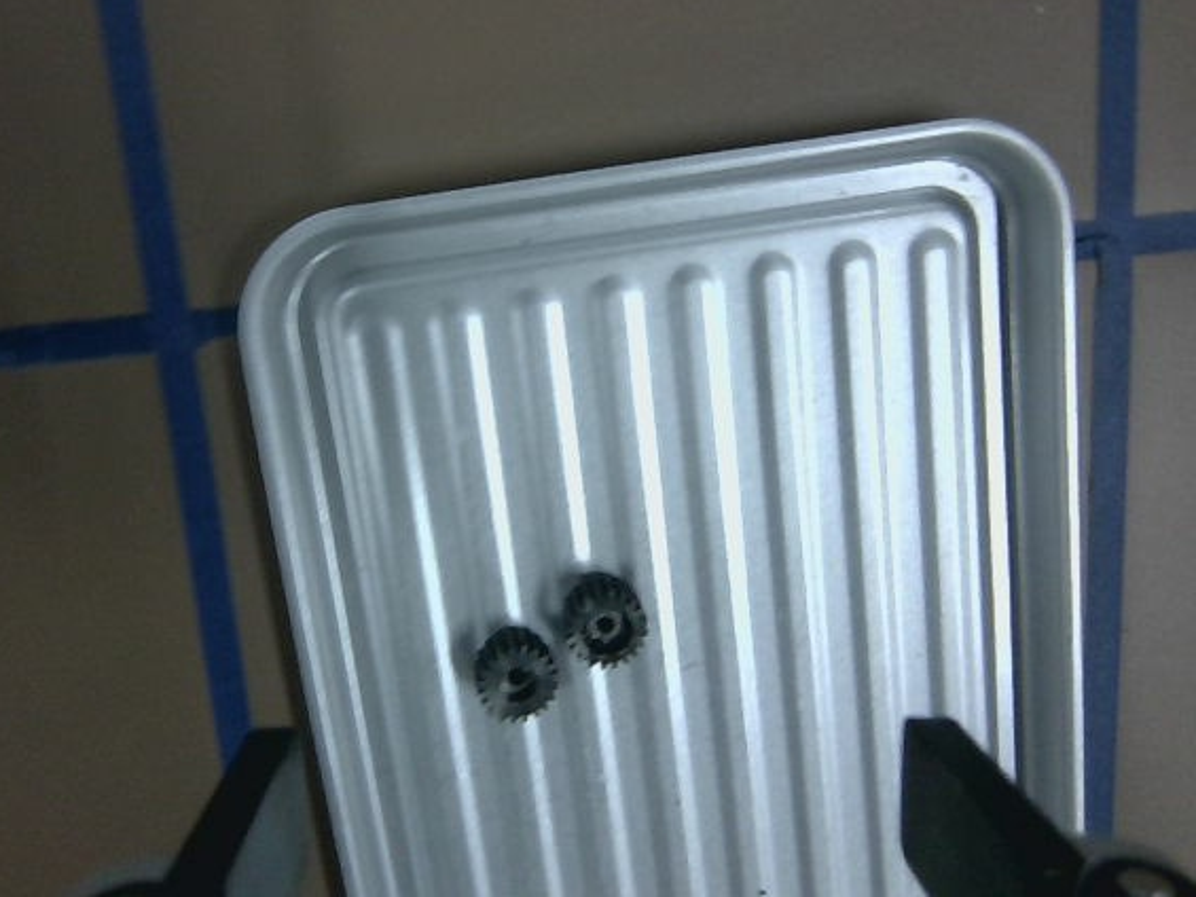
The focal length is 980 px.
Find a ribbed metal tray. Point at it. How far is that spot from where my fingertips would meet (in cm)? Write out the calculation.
Where the fingertips would meet: at (595, 746), depth ≈ 16.0 cm
Ribbed metal tray: at (760, 383), depth ≈ 25.6 cm
Ahead = object depth - fingertip depth = 25.6 - 16.0 = 9.6 cm
Right of the fingertips ≈ 5.0 cm
Down from the fingertips ≈ -6.0 cm
Distance = √(ahead² + right² + down²) = √(9.6² + 5.0² + (-6.0)²) = 12.4 cm
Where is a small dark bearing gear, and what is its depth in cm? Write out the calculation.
Location: (515, 669)
Edge pixels: (499, 632), (529, 713)
Size in the image = √((529 - 499)² + (713 - 632)²) = 86 px
True size ≈ 2.3 cm
Depth = focal length · true size / size in the image = 980 · 2.3 / 86 = 26.2 cm
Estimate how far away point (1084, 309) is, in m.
0.26
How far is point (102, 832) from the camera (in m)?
0.28
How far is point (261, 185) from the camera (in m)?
0.24
